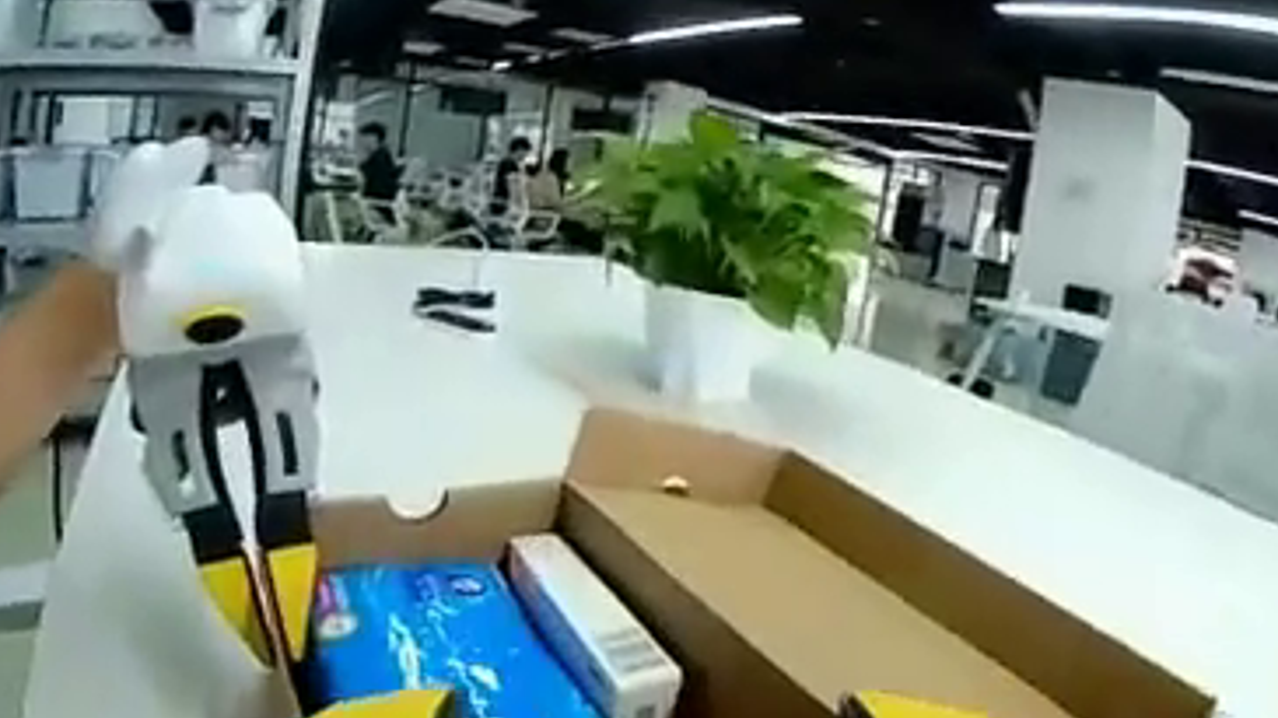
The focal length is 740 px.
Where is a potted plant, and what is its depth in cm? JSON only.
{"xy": [744, 232], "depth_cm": 78.3}
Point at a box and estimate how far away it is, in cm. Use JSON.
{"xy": [579, 614], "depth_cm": 29.3}
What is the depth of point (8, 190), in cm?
173.9
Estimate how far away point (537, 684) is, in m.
0.258
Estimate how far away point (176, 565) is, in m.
0.367
